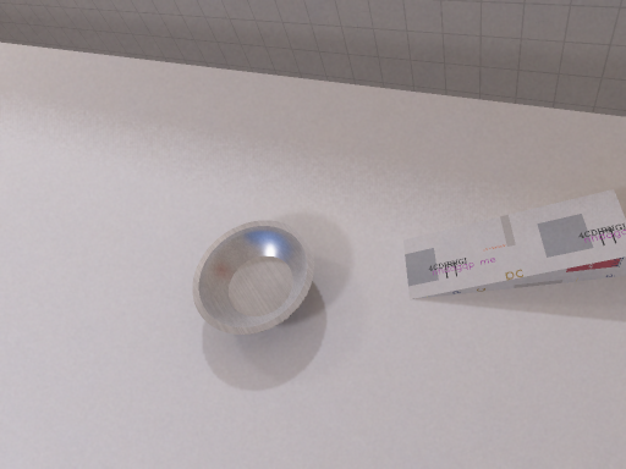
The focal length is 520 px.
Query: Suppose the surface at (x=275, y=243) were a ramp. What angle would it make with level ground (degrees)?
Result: 44
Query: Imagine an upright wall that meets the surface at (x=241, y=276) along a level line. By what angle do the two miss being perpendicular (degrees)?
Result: 1
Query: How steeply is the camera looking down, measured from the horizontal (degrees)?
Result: 54
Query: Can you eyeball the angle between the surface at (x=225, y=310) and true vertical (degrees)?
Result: 48
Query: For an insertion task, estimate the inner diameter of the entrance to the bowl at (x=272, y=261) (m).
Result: 0.07
